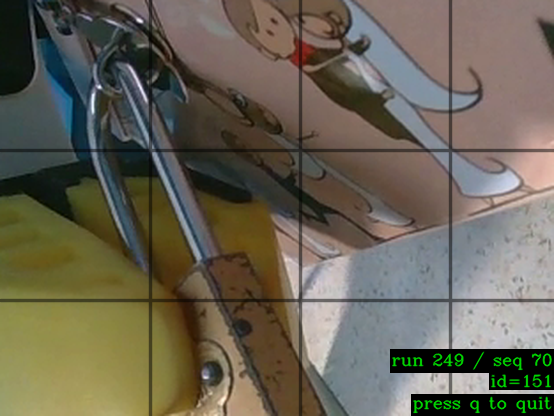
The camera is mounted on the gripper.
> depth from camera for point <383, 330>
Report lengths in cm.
39.6 centimeters.
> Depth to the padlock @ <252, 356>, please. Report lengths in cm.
8.5 centimeters.
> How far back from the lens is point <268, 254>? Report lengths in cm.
11.6 centimeters.
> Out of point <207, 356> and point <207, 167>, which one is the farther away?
Point <207, 167>.
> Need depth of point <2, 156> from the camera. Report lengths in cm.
15.8 centimeters.
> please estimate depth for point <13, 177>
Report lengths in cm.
15.1 centimeters.
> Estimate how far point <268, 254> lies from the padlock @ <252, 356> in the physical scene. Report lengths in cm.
3.3 centimeters.
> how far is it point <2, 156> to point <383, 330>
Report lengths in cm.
28.1 centimeters.
